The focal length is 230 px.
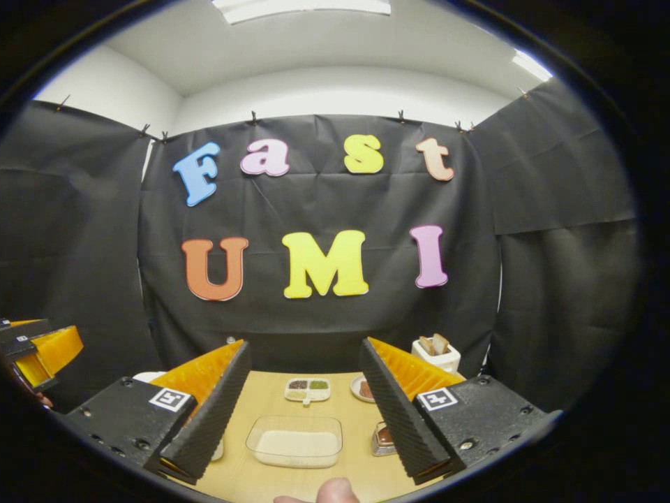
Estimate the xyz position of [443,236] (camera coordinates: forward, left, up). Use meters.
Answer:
(0.988, -0.529, 0.083)

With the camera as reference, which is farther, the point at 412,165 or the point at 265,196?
the point at 412,165

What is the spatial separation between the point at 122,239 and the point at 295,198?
2.690 ft

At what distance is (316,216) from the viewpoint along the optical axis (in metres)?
0.970

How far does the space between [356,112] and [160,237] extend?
134.7 cm

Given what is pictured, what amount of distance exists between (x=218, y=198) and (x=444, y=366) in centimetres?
115.5

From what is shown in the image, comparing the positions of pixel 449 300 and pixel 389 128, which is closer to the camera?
pixel 449 300

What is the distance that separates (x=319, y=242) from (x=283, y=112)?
97.9cm

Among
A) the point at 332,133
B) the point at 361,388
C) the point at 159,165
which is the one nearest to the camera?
the point at 361,388

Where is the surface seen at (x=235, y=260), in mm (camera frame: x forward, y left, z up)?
(868, 415, -41)

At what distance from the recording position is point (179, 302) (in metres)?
0.781

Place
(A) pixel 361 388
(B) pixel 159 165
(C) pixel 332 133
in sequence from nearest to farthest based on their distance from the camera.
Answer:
(A) pixel 361 388 → (B) pixel 159 165 → (C) pixel 332 133

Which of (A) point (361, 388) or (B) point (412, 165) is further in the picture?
(B) point (412, 165)

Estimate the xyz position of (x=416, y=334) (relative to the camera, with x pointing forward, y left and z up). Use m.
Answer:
(0.932, -0.393, -0.431)

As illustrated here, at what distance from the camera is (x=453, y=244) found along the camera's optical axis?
996mm

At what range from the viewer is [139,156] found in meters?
0.657

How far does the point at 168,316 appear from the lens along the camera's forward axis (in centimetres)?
77.5

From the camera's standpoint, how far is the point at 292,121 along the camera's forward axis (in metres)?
1.001

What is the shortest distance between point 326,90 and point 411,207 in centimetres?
115.9

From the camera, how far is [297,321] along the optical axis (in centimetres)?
88.3

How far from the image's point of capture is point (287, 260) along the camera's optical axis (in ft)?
3.045

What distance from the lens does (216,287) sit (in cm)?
83.7

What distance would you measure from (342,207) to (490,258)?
0.853 meters
